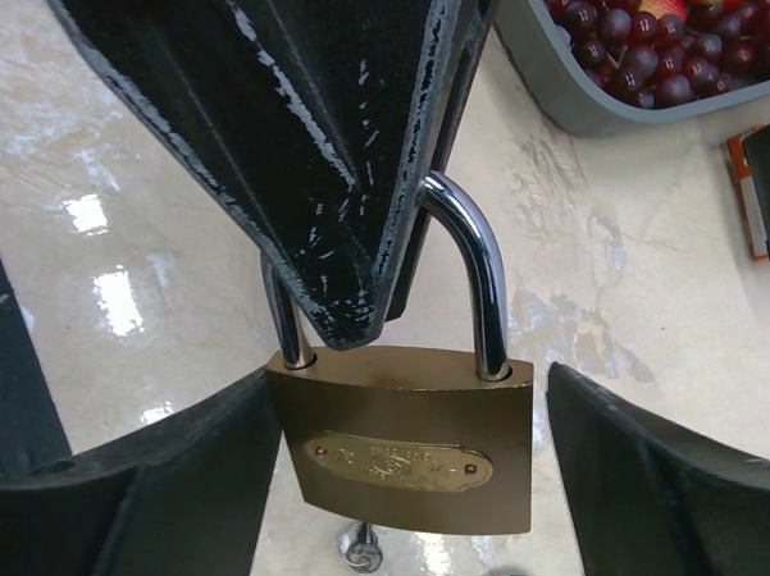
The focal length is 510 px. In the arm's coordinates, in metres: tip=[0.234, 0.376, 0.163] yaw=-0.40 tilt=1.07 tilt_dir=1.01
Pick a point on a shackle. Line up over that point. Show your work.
Shackle: pixel (449, 204)
Spot straight below the gripper: (415, 375)
Error right in the image ≈ -0.009 m (as if seen from straight overhead; perspective puts the point's pixel right of the landing spot)
Error up in the image ≈ 0.029 m
Image right, in the arm's axes = (cos(yaw), sin(yaw)) = (cos(-0.40), sin(-0.40)) = (0.921, -0.389)
Image up, in the arm's axes = (-sin(yaw), cos(yaw)) = (0.389, 0.921)
Move = error right × image right + error up × image up = -0.009 × (0.921, -0.389) + 0.029 × (0.389, 0.921) = (0.003, 0.030) m
Target = tip + move = (0.234, 0.376) + (0.003, 0.030) = (0.237, 0.406) m
Length of the move = √(0.003² + 0.030²) = 0.030 m
Lined up before the move (within 0.02 m)? 0.030 ≥ 0.02, so no
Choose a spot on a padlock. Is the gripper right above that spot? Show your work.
Padlock: pixel (408, 438)
Spot straight below the gripper: (415, 375)
Error right in the image ≈ -0.008 m
Error up in the image ≈ -0.017 m
Image right, in the arm's axes = (cos(yaw), sin(yaw)) = (cos(-0.40), sin(-0.40)) = (0.921, -0.389)
Image up, in the arm's axes = (-sin(yaw), cos(yaw)) = (0.389, 0.921)
Move = error right × image right + error up × image up = -0.008 × (0.921, -0.389) + (-0.017) × (0.389, 0.921) = (-0.014, -0.013) m
Target = tip + move = (0.234, 0.376) + (-0.014, -0.013) = (0.220, 0.363) m
Length of the move = √((-0.014)² + (-0.013)²) = 0.019 m
Lined up (within 0.02 m)? 0.019 < 0.02, so yes
